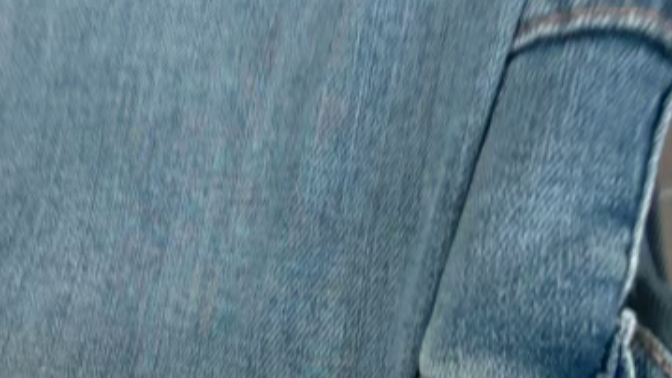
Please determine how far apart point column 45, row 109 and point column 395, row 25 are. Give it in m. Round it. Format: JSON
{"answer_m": 0.11}
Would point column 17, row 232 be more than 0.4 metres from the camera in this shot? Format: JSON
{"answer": false}
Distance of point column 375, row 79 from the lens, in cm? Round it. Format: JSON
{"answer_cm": 17}
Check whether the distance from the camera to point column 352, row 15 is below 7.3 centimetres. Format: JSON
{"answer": false}
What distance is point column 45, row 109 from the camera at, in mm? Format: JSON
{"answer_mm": 190}
